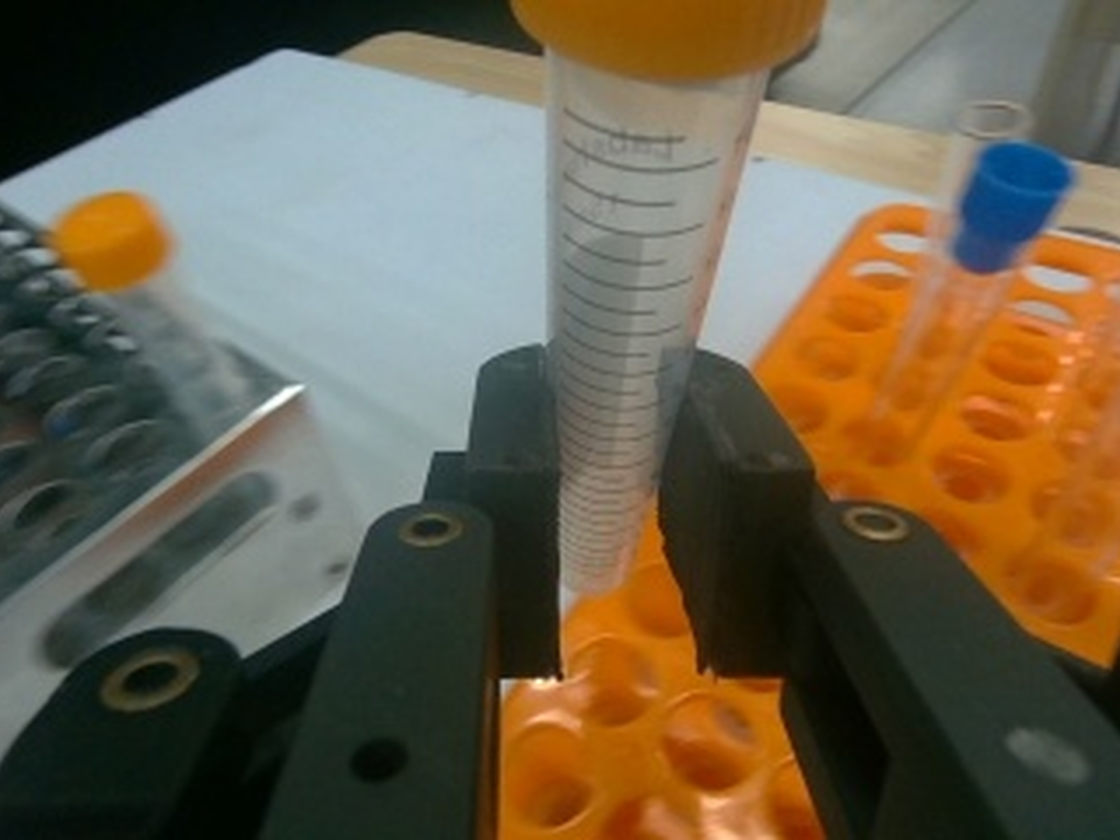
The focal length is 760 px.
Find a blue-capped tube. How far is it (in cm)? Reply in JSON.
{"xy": [1020, 183], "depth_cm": 13.2}
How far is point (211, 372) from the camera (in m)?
0.183
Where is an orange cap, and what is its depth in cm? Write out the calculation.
Position in the image: (113, 243)
Edge pixels: (67, 264), (157, 219)
Apparent size = √((157 - 67)² + (264 - 219)²) = 101 px
True size ≈ 2.0 cm
Depth = focal length × true size / apparent size = 760 × 2.0 / 101 = 15.0 cm
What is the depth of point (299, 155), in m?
0.450
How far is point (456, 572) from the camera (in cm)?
6.6
